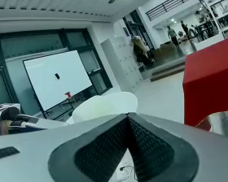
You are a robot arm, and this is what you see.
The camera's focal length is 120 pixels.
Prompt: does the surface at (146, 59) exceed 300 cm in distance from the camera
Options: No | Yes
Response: Yes

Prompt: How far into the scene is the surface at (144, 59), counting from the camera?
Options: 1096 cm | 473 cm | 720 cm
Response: 473 cm

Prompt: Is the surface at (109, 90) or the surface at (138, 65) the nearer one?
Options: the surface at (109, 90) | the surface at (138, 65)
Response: the surface at (109, 90)

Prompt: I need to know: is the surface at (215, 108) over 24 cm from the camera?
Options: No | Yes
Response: Yes

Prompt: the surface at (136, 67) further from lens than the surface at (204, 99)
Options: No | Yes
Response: Yes

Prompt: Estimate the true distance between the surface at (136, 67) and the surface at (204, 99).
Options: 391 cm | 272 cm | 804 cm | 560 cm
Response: 391 cm

